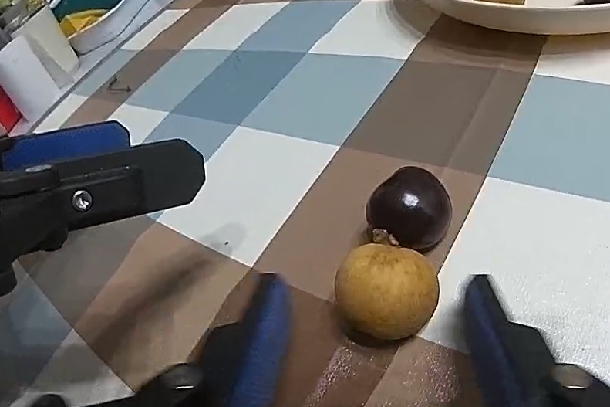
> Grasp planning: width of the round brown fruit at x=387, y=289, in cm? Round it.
3 cm
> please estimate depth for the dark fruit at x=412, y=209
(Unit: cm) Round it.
14 cm
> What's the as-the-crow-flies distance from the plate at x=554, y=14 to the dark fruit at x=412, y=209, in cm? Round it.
11 cm
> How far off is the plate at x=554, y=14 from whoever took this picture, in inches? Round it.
7 in
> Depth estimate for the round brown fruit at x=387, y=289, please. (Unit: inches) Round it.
5 in
